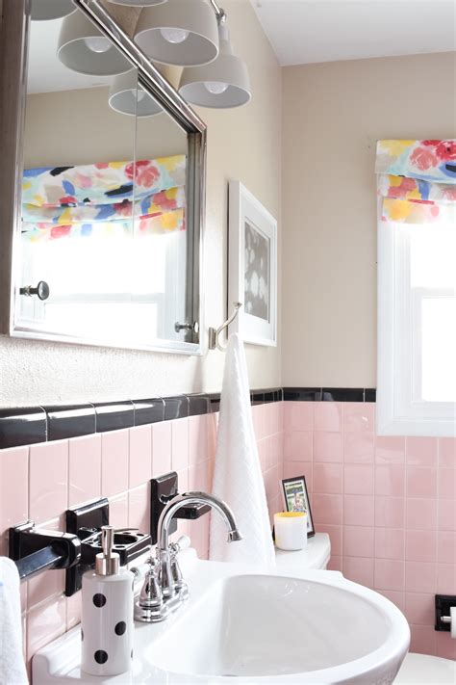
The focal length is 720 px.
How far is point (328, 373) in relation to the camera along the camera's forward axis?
2.77 metres

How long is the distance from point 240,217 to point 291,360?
2.84 feet

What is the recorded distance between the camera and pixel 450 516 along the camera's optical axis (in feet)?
8.64

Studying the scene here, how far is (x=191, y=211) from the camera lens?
1733 millimetres

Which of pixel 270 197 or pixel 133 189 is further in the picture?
pixel 270 197

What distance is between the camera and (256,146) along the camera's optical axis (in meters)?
2.42

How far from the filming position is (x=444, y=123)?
2.73 metres

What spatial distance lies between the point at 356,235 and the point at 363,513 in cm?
105

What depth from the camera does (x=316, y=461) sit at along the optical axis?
2.75 meters

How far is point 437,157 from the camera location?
2664 millimetres

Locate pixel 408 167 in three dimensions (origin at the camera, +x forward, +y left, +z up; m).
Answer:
(2.68, -0.67, 0.65)

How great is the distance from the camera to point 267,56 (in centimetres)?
263

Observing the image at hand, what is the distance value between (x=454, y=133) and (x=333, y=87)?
1.64 ft

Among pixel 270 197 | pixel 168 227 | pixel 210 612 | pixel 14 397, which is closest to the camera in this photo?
pixel 14 397

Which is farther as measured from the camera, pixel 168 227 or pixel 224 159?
pixel 224 159

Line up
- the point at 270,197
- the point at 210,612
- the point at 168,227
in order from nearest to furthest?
the point at 210,612
the point at 168,227
the point at 270,197

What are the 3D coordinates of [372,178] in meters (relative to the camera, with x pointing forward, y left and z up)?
(2.77, -0.55, 0.63)

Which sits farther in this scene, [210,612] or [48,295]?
[210,612]

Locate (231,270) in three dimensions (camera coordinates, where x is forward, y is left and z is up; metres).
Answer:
(2.07, -0.01, 0.21)

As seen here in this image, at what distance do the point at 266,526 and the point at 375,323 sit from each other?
113 centimetres

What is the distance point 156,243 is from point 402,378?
4.88 feet

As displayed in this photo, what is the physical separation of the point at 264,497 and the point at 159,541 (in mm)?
667

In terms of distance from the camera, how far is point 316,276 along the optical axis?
280cm
